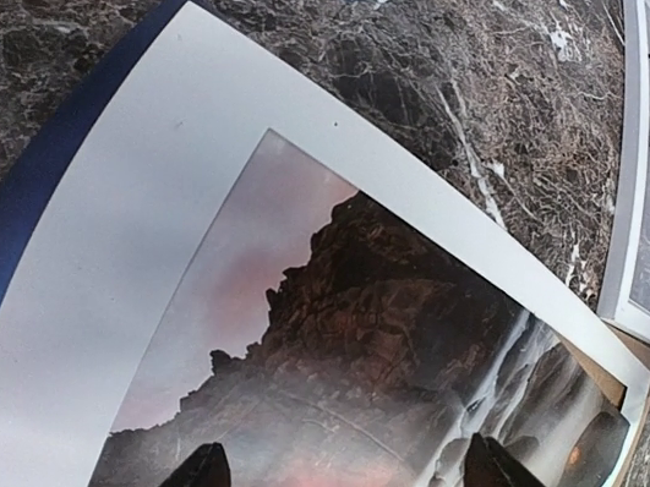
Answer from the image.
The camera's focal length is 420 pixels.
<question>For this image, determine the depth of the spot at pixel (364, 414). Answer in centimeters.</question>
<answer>Estimated at 15.6 cm.</answer>
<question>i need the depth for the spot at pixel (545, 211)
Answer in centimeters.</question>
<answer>It's roughly 20.0 cm from the lens.</answer>
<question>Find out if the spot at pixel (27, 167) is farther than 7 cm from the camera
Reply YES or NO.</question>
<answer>YES.</answer>
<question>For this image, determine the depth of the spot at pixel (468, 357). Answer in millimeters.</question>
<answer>The depth is 176 mm.</answer>
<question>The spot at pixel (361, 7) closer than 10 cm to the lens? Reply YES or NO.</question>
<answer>NO.</answer>
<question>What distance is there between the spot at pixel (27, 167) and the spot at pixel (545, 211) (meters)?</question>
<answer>Best guess: 0.229 m.</answer>
